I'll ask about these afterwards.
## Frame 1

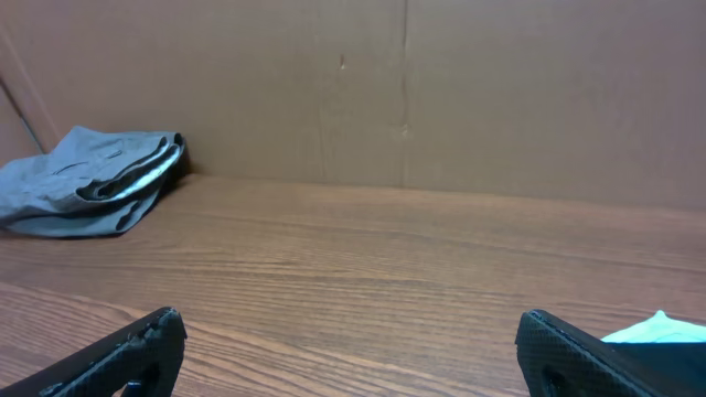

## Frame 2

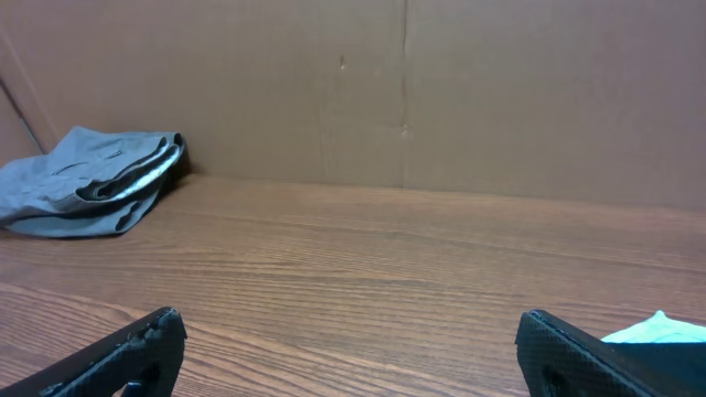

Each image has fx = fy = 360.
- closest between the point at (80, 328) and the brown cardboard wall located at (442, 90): the point at (80, 328)
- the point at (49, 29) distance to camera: 70 cm
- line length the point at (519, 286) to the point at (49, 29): 95 cm
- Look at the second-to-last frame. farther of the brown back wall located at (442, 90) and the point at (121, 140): the point at (121, 140)
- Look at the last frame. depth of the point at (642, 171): 51 cm
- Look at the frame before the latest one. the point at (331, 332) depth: 34 cm
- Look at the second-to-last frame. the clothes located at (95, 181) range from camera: 54 cm
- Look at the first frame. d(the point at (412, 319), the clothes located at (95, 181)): 51 cm
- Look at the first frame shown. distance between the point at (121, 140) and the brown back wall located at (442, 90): 61 cm
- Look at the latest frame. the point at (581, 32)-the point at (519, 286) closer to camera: the point at (519, 286)
